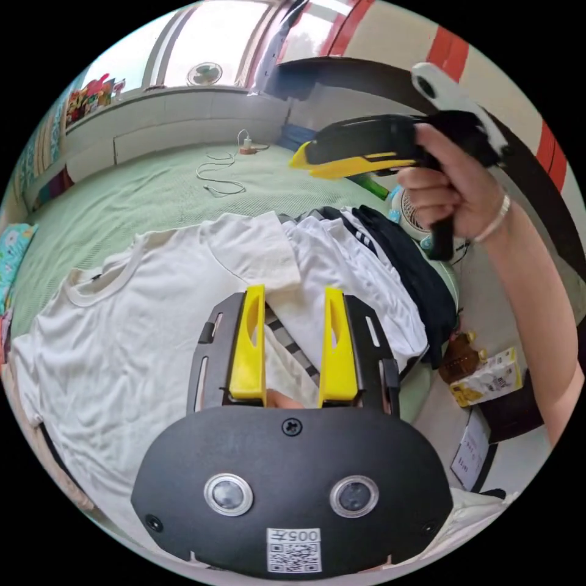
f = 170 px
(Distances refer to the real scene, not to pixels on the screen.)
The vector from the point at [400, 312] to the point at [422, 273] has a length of 166 mm.
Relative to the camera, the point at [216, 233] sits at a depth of 341 mm.
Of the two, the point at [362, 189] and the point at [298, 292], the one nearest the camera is the point at [298, 292].
